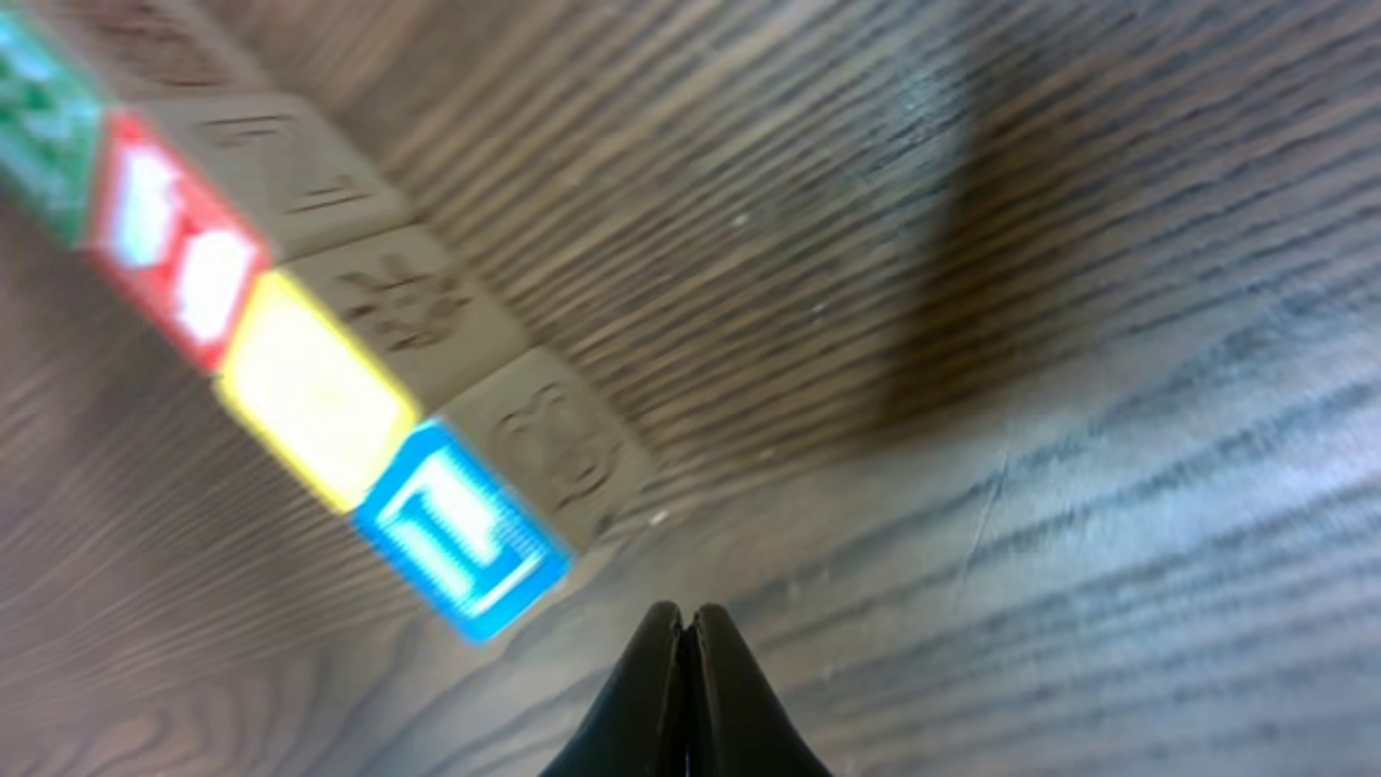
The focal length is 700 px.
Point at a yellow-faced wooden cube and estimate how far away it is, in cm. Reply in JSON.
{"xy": [313, 389], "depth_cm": 10.2}
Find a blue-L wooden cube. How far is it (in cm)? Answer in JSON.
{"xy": [458, 532], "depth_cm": 10.3}
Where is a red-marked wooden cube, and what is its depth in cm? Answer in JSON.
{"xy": [180, 234], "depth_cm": 10.1}
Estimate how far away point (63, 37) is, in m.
0.097
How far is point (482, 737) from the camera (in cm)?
18.2
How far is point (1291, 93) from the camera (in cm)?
7.3
